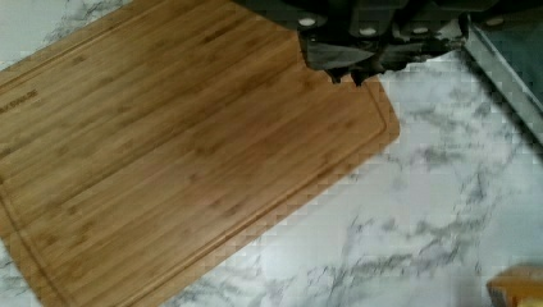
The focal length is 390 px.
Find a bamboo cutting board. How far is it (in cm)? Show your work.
Pixel: (178, 133)
Edge pixels: (102, 19), (242, 244)
Size in the image = √((242 - 102)² + (244 - 19)²) = 265 px
Physical size ≈ 29.2 cm
Depth = focal length · physical size / size in the image = 390 · 29.2 / 265 = 43.0 cm
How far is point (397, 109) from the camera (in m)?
0.468
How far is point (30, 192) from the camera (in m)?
0.396
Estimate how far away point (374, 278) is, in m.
0.424
